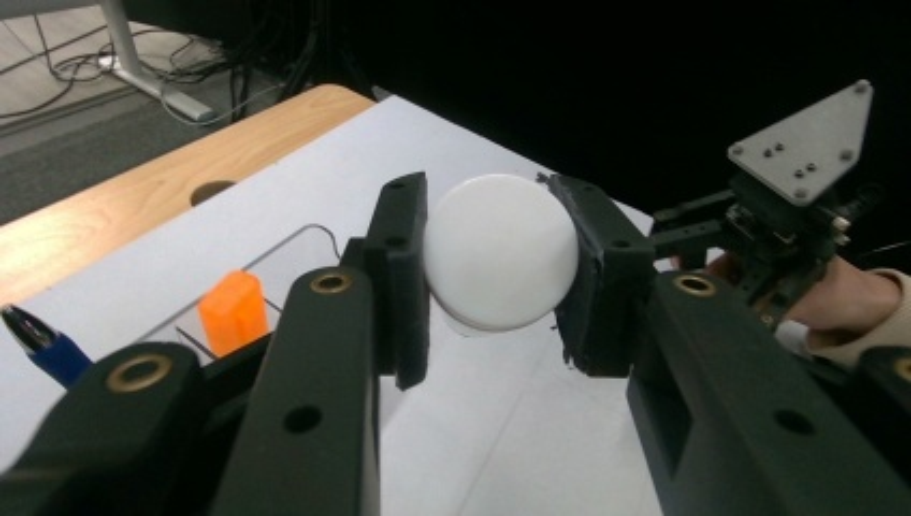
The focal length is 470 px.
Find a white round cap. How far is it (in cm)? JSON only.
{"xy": [501, 246], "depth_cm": 9.6}
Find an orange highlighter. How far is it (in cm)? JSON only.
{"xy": [239, 306], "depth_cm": 19.7}
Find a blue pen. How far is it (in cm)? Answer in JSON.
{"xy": [54, 353], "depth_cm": 15.2}
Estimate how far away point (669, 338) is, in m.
0.072
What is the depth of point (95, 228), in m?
0.370
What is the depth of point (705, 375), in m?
0.060
